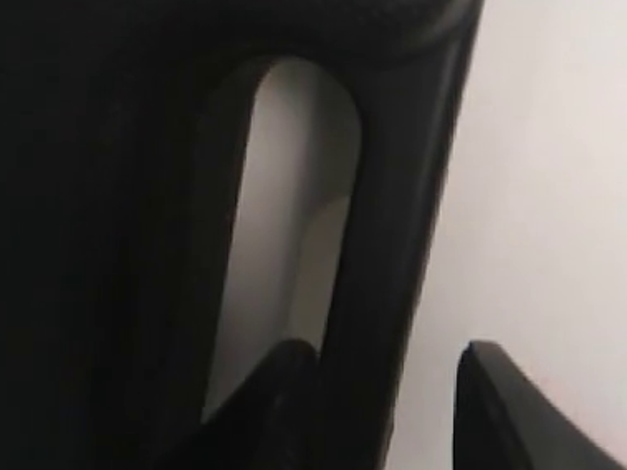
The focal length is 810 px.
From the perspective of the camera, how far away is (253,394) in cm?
9.8

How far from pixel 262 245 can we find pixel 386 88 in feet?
0.191

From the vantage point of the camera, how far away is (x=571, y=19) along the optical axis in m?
0.149

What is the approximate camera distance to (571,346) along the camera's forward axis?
0.538 ft

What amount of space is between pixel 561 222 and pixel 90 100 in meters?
0.093

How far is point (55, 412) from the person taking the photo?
0.125 m

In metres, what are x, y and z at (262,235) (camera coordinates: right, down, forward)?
(-0.010, 0.000, 0.168)

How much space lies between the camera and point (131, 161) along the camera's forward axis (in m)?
0.117

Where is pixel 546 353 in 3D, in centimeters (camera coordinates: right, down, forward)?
(4.8, 2.4, 16.5)

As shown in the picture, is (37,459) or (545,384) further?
(545,384)

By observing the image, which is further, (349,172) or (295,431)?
(349,172)

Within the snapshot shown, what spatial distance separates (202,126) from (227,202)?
0.097 ft

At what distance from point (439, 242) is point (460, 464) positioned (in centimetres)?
6.2

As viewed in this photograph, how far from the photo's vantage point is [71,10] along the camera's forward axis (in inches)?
4.32

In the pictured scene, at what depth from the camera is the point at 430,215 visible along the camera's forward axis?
0.129 metres

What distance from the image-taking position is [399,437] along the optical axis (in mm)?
176

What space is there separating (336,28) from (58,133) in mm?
40

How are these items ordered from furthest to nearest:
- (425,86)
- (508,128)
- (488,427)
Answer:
(508,128) > (425,86) > (488,427)

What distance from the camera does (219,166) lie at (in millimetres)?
145

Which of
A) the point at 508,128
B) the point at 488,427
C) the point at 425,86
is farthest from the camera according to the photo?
the point at 508,128

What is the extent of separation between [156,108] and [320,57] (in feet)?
0.079

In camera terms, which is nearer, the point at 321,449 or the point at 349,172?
the point at 321,449

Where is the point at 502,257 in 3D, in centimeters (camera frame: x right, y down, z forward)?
(3.8, 0.5, 16.3)
